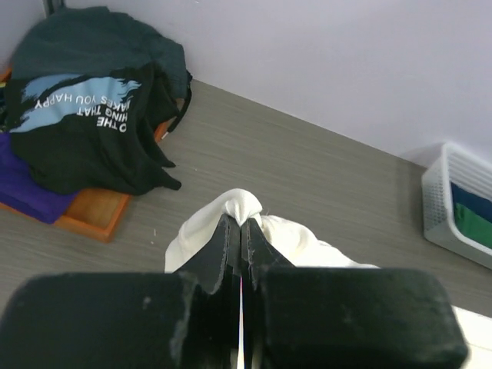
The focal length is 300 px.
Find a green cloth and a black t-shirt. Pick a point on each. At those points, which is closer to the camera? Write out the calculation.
Green cloth: pixel (472, 226), depth ≈ 62.7 cm
Black t-shirt: pixel (81, 130), depth ≈ 43.2 cm
Compare the depths: 43.2 < 62.7
Answer: black t-shirt
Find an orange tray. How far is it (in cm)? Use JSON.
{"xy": [93, 215], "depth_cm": 47.9}
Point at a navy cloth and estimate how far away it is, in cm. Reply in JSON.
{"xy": [21, 194], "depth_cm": 38.5}
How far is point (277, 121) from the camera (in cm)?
70.7
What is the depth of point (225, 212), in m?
0.145
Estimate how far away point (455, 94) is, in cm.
61.3
